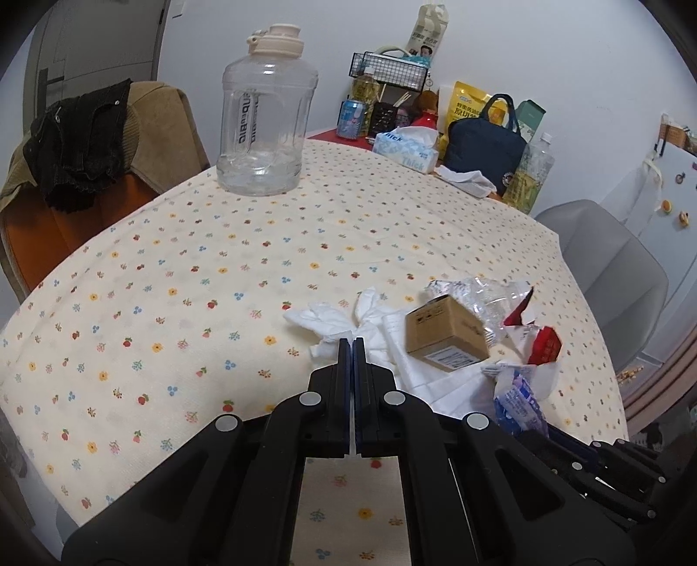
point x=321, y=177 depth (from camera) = 0.40 m
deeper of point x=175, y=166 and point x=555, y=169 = point x=555, y=169
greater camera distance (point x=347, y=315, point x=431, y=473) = point x=347, y=315
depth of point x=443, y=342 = 0.13 m
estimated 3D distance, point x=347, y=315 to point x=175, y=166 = 0.44 m
